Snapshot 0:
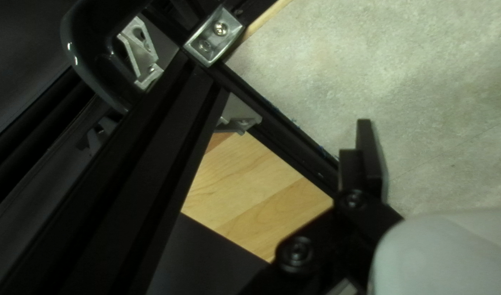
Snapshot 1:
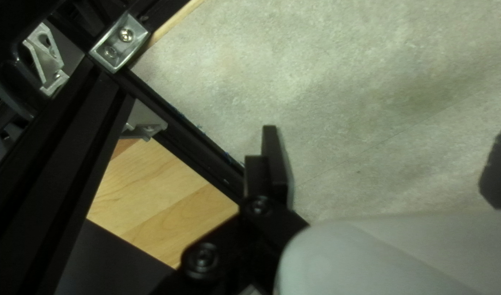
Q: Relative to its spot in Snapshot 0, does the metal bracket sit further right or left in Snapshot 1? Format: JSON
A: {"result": "left"}
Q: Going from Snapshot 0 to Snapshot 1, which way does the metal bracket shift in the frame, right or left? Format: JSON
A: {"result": "left"}
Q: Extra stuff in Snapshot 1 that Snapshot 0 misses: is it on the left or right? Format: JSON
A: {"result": "right"}
